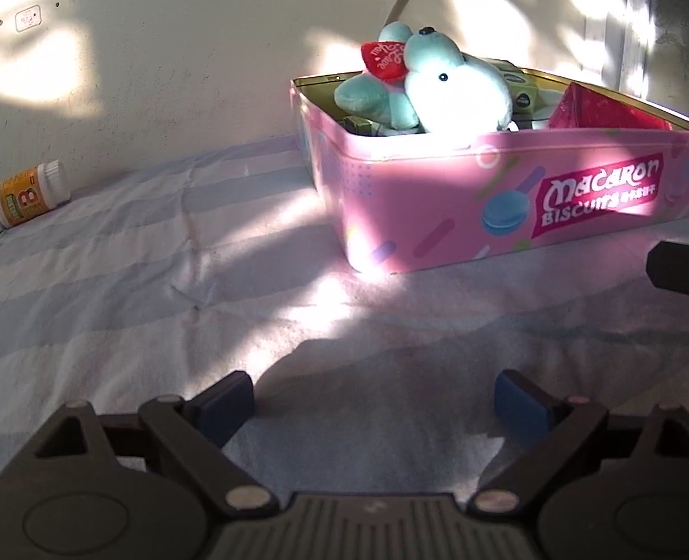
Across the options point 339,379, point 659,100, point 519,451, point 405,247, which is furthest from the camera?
point 659,100

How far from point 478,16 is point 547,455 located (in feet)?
1.87

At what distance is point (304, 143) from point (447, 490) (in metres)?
0.30

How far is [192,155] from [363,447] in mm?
427

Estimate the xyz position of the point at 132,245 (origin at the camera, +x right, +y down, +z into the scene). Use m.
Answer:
(-0.153, -0.025, 0.276)

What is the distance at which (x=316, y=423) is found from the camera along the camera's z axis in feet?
0.49

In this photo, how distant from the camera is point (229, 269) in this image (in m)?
0.24

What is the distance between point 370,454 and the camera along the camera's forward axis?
0.451 feet

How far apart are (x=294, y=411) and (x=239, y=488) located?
3.62 inches

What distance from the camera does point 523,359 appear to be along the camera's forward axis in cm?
16.5

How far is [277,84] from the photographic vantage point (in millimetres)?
451

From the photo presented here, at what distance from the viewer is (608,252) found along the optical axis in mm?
222

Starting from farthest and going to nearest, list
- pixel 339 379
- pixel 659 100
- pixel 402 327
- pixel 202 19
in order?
pixel 659 100 → pixel 202 19 → pixel 402 327 → pixel 339 379

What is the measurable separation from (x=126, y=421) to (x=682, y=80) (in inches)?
28.20

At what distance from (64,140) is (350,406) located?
46.4cm

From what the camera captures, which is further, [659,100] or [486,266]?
[659,100]

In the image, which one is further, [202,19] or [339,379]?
[202,19]

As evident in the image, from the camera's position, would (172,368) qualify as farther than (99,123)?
No

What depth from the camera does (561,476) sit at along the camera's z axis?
66 mm

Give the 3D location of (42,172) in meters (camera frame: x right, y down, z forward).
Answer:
(-0.319, -0.111, 0.348)

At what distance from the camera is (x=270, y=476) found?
13.3cm

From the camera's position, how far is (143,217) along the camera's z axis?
31.4cm

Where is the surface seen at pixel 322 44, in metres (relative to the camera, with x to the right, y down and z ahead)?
(-0.029, -0.274, 0.438)
